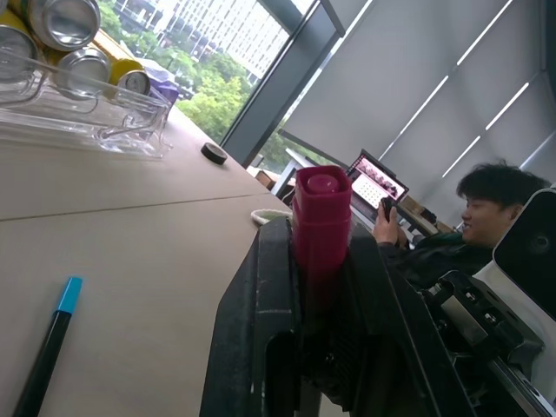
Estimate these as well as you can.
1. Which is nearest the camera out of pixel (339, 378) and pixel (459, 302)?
pixel (339, 378)
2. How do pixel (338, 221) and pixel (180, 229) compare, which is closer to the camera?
pixel (338, 221)
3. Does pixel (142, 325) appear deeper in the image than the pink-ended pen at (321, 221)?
yes
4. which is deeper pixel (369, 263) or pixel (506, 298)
pixel (506, 298)
